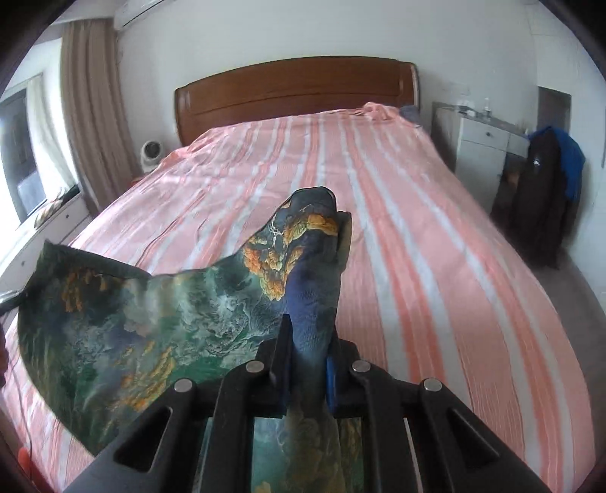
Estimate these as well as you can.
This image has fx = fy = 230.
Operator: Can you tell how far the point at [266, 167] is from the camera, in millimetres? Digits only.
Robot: 940
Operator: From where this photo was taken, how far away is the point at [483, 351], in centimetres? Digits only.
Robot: 23.1
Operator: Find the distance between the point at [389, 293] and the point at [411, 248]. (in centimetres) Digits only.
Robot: 13.1
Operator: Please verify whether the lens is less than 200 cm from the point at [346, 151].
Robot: yep
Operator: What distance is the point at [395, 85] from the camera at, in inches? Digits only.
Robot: 49.4
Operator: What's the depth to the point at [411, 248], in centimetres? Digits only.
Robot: 42.4
